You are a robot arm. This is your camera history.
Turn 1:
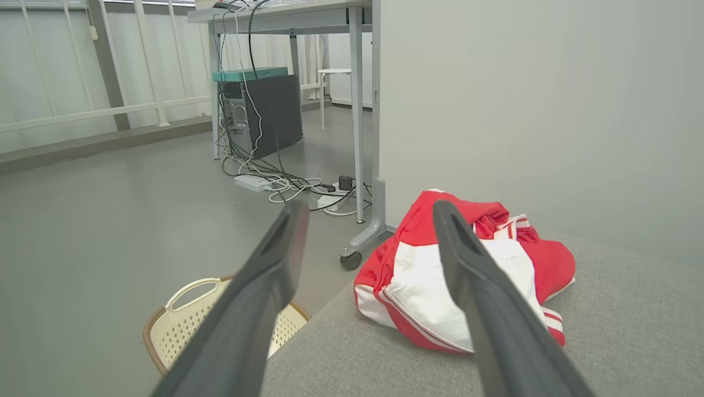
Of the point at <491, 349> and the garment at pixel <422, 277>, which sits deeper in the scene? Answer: garment at pixel <422, 277>
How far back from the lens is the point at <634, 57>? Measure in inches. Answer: 21.4
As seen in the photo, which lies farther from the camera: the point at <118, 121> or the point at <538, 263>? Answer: point at <118, 121>
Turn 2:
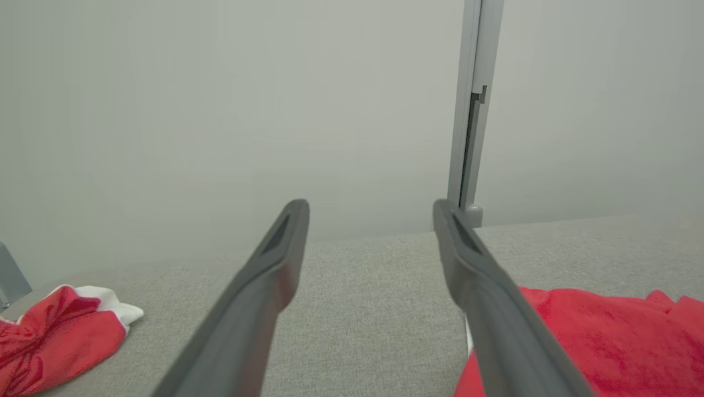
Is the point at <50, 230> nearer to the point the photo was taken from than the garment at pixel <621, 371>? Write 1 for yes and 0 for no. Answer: 0
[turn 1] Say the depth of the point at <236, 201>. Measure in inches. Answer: 61.6
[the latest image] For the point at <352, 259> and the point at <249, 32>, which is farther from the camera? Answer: point at <249, 32>
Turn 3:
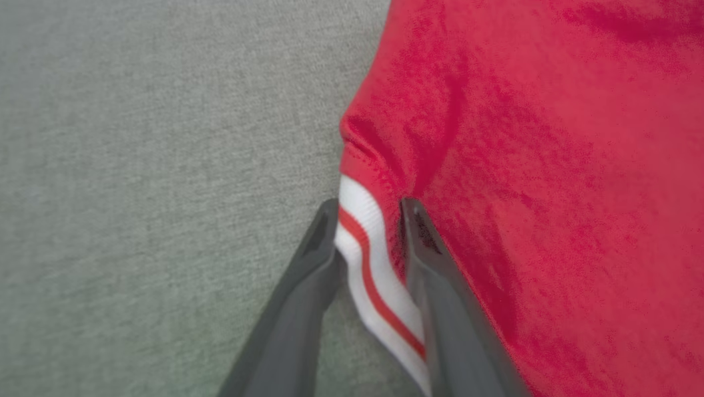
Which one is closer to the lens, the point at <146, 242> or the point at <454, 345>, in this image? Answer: point at <454, 345>
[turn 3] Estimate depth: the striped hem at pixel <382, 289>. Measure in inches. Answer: 3.4
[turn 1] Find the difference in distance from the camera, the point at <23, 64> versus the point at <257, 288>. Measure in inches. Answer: 75.4
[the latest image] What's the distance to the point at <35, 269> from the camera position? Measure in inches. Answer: 3.9
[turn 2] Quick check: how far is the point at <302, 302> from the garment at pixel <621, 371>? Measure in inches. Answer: 10.2
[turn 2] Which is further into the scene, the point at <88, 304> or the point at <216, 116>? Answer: point at <216, 116>
